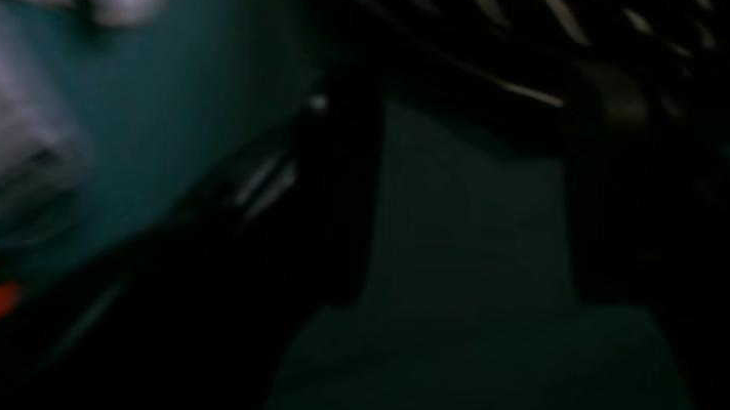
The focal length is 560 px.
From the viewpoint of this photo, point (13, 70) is 31.3 cm away.
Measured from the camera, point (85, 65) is 32.7 cm away.
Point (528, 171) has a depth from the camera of 24.7 cm.
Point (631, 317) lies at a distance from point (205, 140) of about 21.4 cm.
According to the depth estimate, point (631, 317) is 21.6 cm from the camera.
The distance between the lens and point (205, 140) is 29.3 cm.
